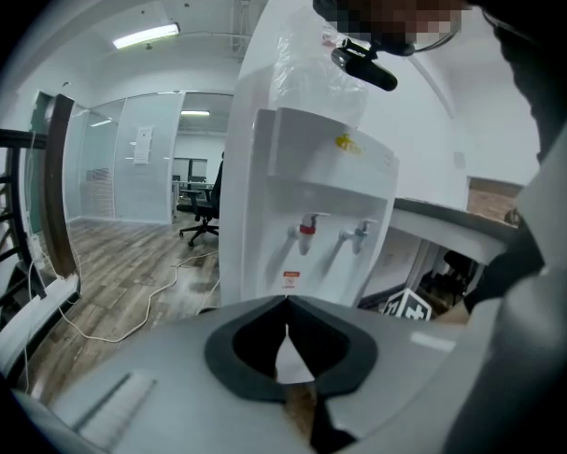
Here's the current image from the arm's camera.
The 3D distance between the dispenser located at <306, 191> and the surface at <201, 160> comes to 5646 mm.
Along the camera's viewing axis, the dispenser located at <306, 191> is 223 mm out.
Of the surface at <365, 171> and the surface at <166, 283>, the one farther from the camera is the surface at <166, 283>.
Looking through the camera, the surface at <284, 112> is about 160 mm away.
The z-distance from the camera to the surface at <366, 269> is 291 mm.
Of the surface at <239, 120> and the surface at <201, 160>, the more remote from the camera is the surface at <201, 160>.
